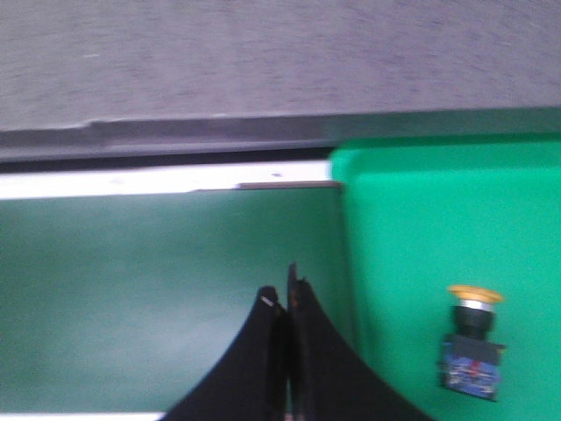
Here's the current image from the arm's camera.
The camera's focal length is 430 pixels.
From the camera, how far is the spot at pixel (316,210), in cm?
Around 30.8 centimetres.
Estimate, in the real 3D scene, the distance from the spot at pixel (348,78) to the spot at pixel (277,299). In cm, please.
Around 25.1 centimetres.
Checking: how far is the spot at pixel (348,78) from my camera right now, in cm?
Around 32.0 centimetres.
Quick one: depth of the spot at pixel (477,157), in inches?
Around 14.7 inches.
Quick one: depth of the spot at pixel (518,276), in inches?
Around 14.1 inches.
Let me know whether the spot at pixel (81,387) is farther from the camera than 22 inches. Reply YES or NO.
NO.
